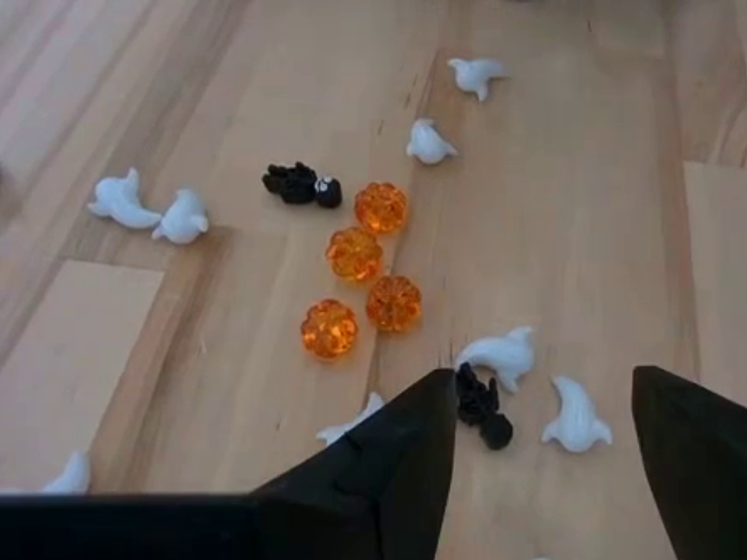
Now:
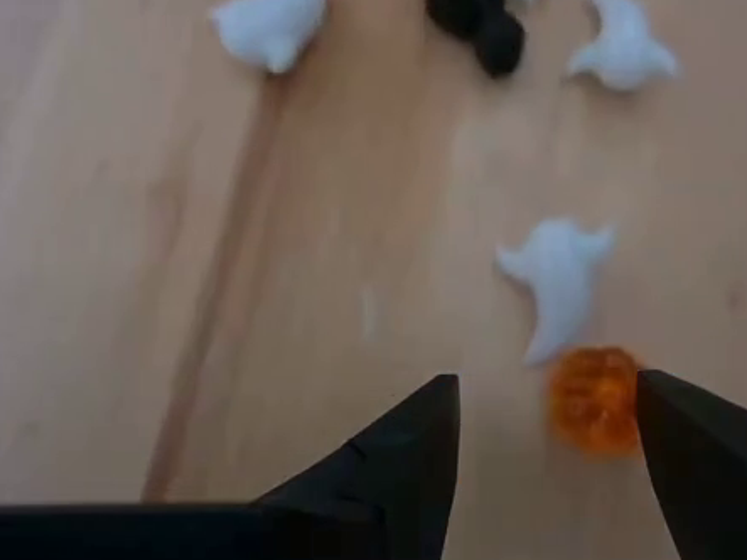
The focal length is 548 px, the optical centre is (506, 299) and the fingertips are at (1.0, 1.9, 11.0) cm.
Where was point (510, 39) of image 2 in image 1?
[504, 430]
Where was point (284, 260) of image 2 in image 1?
out of view
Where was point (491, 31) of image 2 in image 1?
[491, 424]
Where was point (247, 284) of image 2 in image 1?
out of view
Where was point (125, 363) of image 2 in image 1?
out of view
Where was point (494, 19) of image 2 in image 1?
[492, 417]
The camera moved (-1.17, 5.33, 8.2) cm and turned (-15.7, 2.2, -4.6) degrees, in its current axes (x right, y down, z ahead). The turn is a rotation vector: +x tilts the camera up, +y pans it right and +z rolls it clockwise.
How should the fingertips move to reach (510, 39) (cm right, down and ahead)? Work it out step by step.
Same point in image 1: (504, 430)
Lens distortion: small
Without the rotation = (504, 430) rotated by (15.7, -2.2, 4.6) degrees = (479, 276)
Disparity in y = 276 − 39 = 237 px
Pixels from centre = 276 − 299 = -23 px
Depth = (focal length × move down − pixels from centre × move ahead) ÷ disparity = (548 × 5.33 − (-23) × 8.2) ÷ 237 = (2920.84 − (-188.6)) ÷ 237 = 3109.44 ÷ 237 = 13.1 cm
Right of the camera = (x − centre x) × depth ÷ focal length = (510 − 506) × 13.1 ÷ 548 = 0.1 cm
Down from the camera = (y − centre y) × depth ÷ focal length = (39 − 299) × 13.1 ÷ 548 = -6.2 cm
From the fingertips = (right, down, depth) − fingertips = (0.1, -6.2, 13.1) − (1.0, 1.9, 11.0) = (-0.9, -8.1, 2.1) cm
Would the fingertips close on that exact spot? no
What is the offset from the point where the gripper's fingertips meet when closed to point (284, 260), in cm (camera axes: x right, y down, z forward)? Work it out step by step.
Same point in image 1: out of view, so can't triangulate
Depth by eye ≈ 11.9 cm
Right of the camera = (x − centre x) × depth ÷ focal length = (284 − 506) × 11.9 ÷ 548 = -4.8 cm
Down from the camera = (y − centre y) × depth ÷ focal length = (260 − 299) × 11.9 ÷ 548 = -0.8 cm
From the fingertips = (right, down, depth) − fingertips = (-4.8, -0.8, 11.9) − (1.0, 1.9, 11.0) = (-5.8, -2.7, 0.9) cm
Would the fingertips close on that exact spot? no
